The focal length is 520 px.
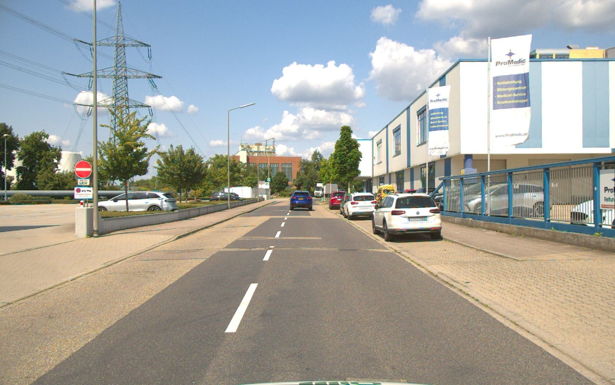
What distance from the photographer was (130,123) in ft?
84.0

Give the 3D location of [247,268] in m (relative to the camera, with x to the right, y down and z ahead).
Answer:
(-1.32, 1.52, 10.41)

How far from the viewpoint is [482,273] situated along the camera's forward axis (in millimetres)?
9859

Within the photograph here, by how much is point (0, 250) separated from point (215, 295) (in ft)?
30.4

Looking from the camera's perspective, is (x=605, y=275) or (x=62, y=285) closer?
(x=605, y=275)

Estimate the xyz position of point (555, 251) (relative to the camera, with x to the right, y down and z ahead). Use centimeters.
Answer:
(543, 132, 1156)

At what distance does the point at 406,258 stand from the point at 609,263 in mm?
4362

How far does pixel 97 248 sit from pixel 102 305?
8167mm

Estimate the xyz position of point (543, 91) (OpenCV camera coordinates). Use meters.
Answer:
(17.00, -6.85, 38.15)

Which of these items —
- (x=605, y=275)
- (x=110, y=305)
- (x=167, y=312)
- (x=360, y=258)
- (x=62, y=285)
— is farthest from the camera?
(x=360, y=258)

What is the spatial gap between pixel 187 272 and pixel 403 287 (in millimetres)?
4215

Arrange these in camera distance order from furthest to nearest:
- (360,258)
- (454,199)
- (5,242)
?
1. (454,199)
2. (5,242)
3. (360,258)

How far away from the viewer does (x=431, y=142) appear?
3048 centimetres

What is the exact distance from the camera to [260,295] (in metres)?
7.57

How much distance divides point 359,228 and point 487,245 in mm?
9391

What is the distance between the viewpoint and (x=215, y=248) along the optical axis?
1416cm

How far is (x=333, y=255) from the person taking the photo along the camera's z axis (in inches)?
481

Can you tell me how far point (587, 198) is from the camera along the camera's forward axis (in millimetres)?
12676

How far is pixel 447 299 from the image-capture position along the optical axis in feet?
25.0

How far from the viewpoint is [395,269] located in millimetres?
10347

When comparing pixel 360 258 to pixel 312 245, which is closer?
pixel 360 258

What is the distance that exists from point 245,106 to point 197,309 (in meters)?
40.2

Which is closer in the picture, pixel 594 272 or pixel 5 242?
pixel 594 272
